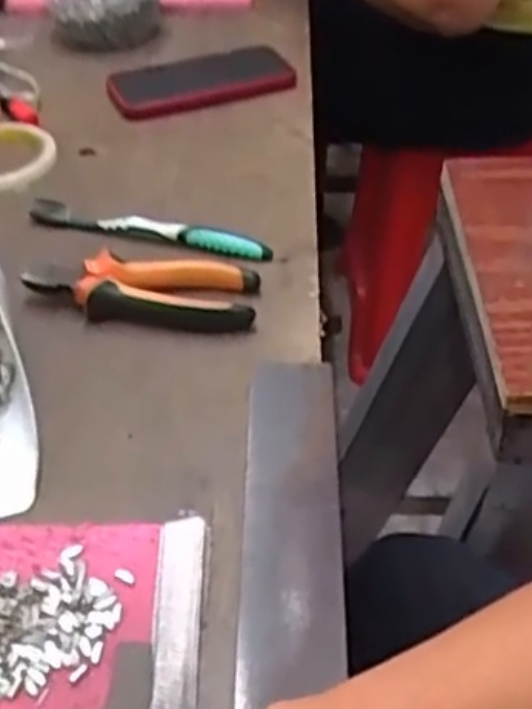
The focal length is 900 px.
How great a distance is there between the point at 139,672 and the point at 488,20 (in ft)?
3.131

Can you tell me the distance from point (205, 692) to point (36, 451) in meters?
0.167

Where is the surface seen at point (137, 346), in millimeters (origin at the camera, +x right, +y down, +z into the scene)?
(-81, -5, 569)

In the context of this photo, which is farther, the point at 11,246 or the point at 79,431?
the point at 11,246

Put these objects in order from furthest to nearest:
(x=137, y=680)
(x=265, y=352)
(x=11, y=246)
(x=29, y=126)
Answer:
1. (x=29, y=126)
2. (x=11, y=246)
3. (x=265, y=352)
4. (x=137, y=680)

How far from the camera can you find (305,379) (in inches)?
20.93

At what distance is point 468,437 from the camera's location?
3.590 ft

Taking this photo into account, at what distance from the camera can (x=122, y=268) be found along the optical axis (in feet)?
1.935

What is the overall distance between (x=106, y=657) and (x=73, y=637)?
0.71 inches

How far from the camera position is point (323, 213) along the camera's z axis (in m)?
1.813

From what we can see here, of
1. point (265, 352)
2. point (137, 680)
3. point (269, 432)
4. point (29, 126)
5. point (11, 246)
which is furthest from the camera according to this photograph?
point (29, 126)

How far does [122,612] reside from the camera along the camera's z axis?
41.2 centimetres

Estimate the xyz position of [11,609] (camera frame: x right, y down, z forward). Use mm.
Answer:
(-115, 116, 411)

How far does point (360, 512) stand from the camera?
108.5 centimetres

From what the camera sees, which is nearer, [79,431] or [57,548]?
[57,548]

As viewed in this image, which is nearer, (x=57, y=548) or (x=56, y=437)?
(x=57, y=548)

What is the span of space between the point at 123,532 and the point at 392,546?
0.838 feet

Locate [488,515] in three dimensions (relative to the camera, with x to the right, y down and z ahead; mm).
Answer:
(161, 117, 650)

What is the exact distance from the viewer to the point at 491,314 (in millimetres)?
633

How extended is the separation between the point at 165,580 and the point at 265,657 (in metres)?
0.059

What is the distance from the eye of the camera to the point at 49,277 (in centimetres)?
59.0

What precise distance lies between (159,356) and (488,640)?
0.292 meters

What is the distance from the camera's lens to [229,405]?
0.525 m
